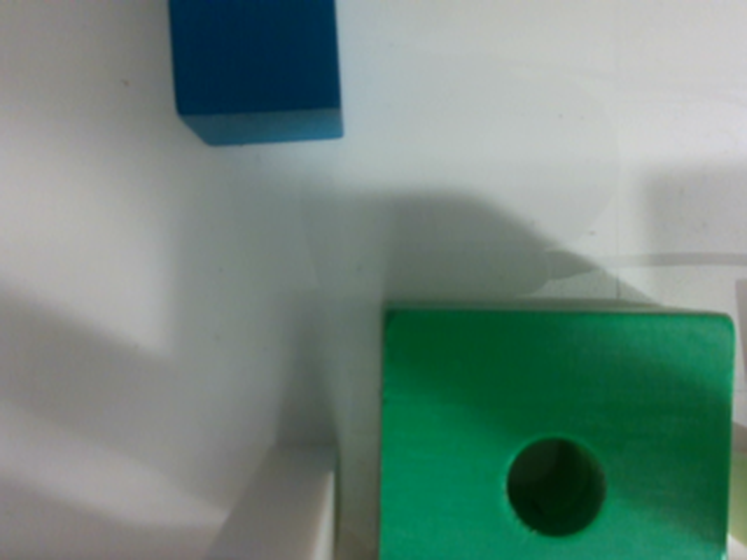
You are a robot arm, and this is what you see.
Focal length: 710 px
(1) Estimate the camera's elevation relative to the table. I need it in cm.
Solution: ~15.4cm.
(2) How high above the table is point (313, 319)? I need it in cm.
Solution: ~0.0cm.
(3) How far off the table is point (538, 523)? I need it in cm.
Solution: ~2.4cm.
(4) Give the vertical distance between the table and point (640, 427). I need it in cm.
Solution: ~3.2cm.
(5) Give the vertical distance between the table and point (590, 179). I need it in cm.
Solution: ~0.0cm.
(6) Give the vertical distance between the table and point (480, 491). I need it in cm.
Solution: ~3.0cm.
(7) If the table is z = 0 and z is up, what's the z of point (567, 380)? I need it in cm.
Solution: ~3.2cm.
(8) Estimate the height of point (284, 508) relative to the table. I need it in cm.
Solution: ~3.8cm.
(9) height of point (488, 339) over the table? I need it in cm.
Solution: ~3.2cm.
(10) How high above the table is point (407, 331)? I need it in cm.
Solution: ~3.2cm.
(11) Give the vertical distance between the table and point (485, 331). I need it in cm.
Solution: ~3.2cm.
